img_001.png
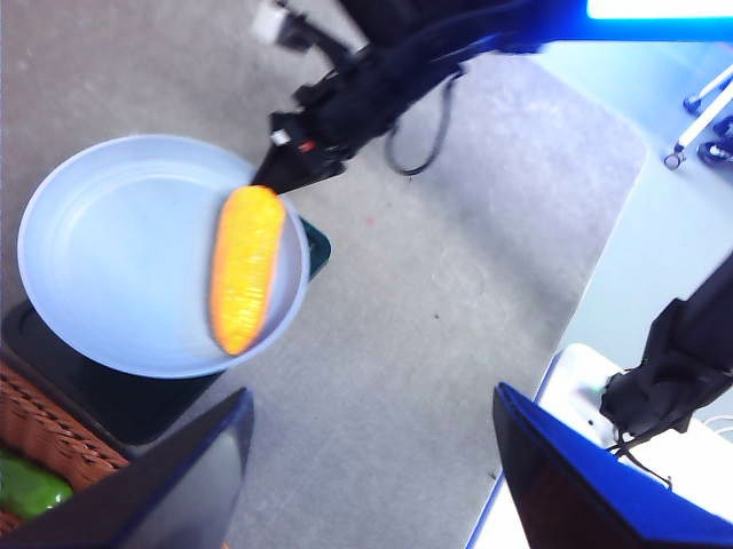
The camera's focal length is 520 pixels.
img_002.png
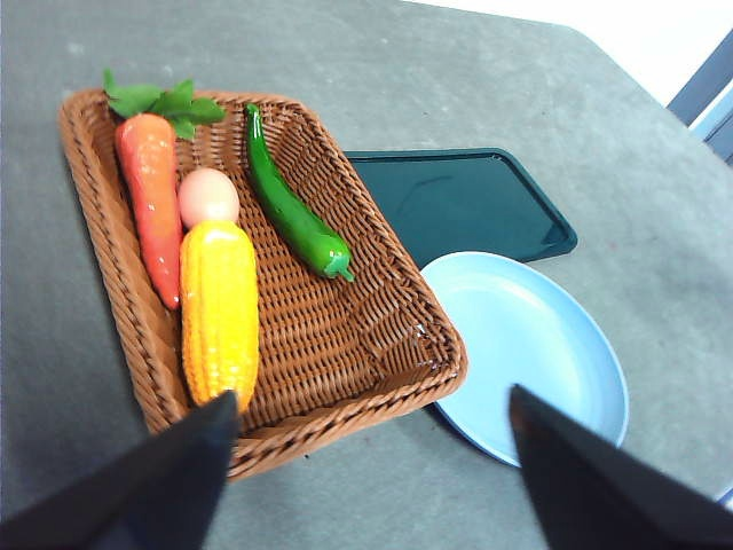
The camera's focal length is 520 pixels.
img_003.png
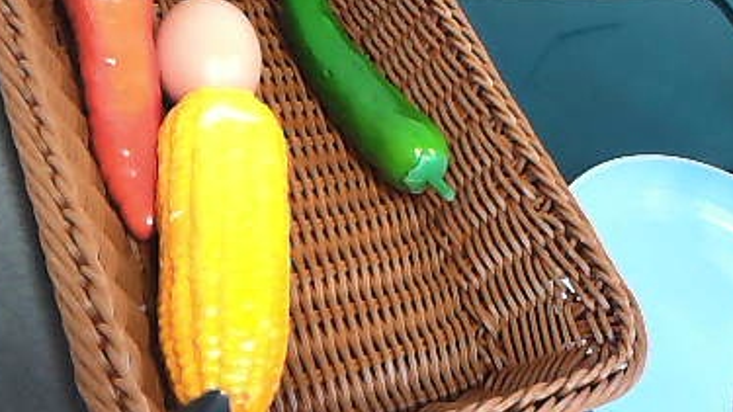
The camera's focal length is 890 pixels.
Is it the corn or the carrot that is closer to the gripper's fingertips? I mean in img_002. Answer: the corn
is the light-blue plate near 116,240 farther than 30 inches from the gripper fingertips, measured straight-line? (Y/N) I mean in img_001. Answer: N
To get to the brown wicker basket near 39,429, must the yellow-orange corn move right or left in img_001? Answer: left
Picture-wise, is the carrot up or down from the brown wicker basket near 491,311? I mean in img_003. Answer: up
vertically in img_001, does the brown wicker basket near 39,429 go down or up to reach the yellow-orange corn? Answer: up
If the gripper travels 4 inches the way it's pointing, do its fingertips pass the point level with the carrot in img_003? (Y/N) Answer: N
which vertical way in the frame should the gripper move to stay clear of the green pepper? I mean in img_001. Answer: up
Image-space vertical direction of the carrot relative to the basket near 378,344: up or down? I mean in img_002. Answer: up
